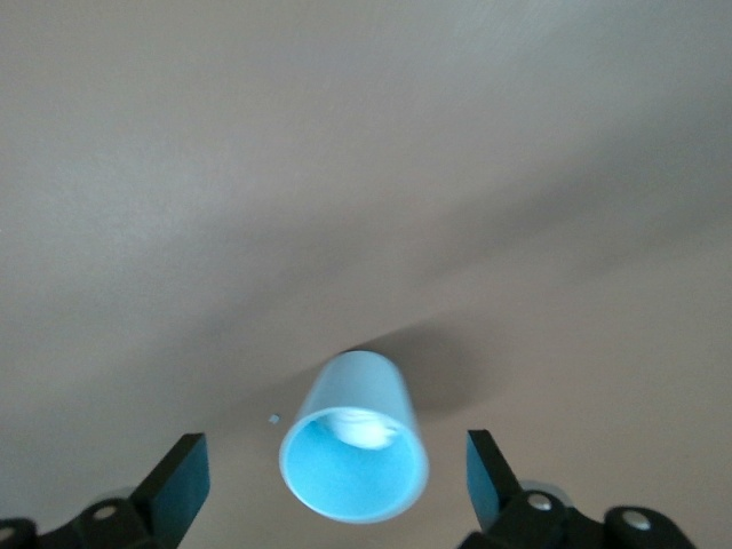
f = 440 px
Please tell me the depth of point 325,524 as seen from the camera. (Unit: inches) The camera is 14.3 in from point 325,524.
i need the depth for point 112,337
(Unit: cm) About 31.4 cm.
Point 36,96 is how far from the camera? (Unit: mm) The camera is 263 mm from point 36,96.
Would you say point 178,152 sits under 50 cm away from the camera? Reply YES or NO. YES
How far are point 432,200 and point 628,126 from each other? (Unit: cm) Around 11.9 cm, point to point.
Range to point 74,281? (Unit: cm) Maybe 30.1 cm.
